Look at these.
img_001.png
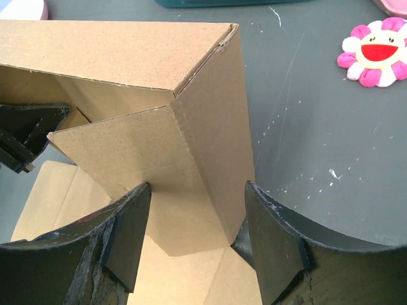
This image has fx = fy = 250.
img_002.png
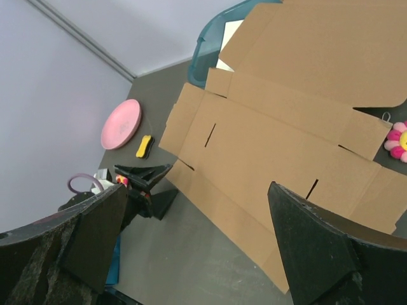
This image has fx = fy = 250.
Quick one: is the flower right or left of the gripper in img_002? right
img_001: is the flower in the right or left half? right
